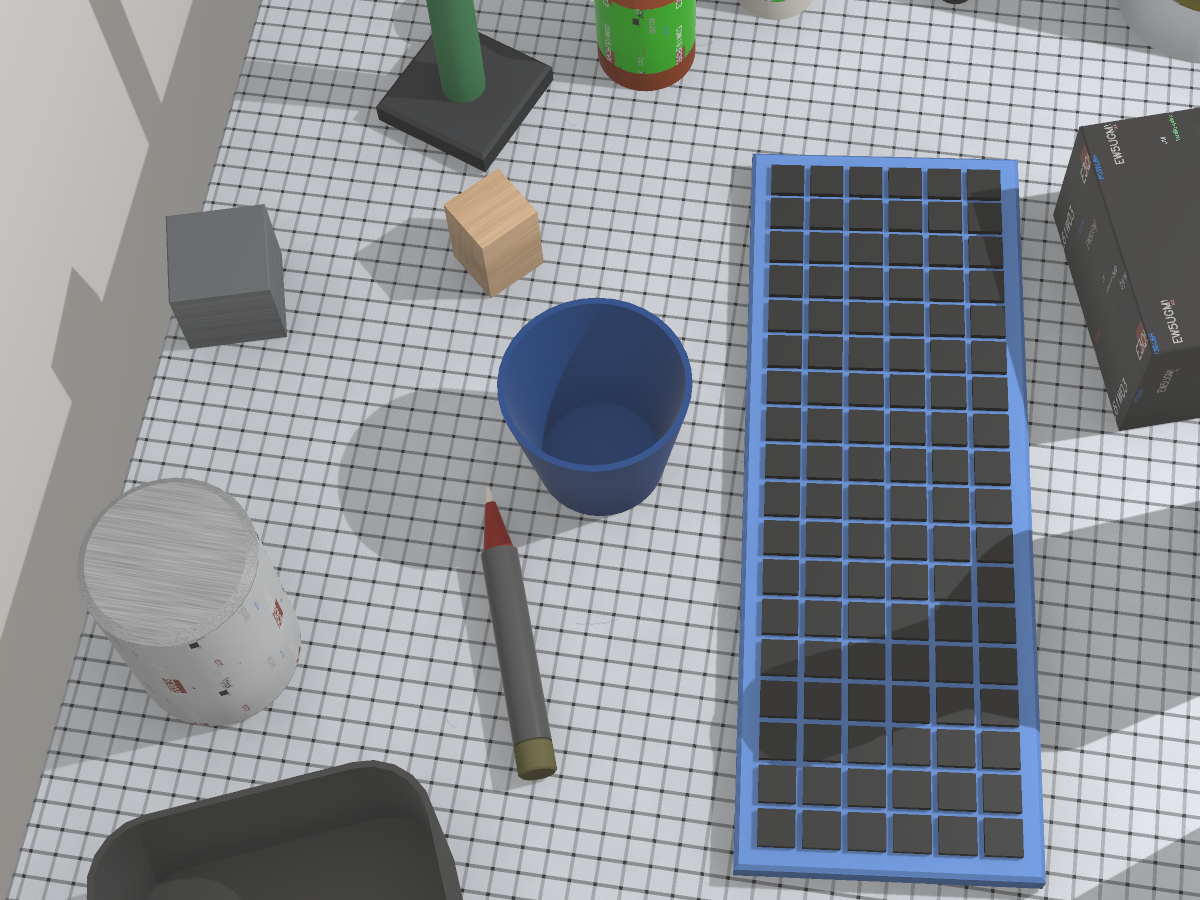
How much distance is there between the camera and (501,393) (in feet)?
2.941

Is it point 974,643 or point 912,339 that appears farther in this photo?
point 912,339

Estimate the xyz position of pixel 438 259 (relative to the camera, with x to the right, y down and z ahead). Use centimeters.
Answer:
(-7.9, -9.4, 101.5)

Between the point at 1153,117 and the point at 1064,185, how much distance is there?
0.057m

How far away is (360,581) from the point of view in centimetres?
94.3

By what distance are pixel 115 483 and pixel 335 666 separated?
26.0 cm

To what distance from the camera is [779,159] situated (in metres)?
1.016

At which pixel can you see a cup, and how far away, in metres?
(596, 401), 0.972 metres

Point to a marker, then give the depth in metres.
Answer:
[516, 649], 0.908 metres

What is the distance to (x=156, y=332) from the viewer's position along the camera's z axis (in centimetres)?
116.3

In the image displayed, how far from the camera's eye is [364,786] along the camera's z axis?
2.782ft

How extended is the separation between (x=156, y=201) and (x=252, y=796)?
0.428 metres

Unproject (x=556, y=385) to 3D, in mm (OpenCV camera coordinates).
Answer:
(-20, -30, 951)

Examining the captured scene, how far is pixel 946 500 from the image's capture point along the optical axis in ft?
3.054

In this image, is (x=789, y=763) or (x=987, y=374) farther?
(x=987, y=374)

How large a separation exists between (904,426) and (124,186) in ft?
1.413

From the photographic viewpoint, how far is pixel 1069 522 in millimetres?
942

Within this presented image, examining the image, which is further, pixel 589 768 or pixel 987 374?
pixel 987 374

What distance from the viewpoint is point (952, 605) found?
0.909 m
